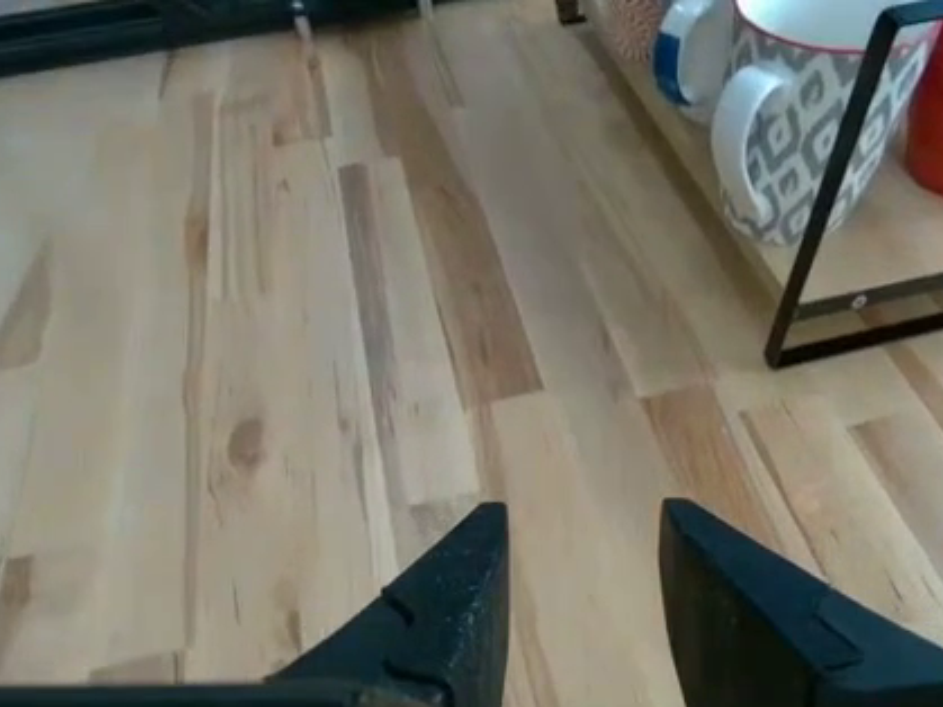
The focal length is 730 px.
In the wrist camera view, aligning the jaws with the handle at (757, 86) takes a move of 0.085 m right and 0.073 m up.
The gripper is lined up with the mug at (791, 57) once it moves 0.097 m right and 0.084 m up.
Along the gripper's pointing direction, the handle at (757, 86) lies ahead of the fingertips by 0.221 m.
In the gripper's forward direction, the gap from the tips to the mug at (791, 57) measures 0.222 m.
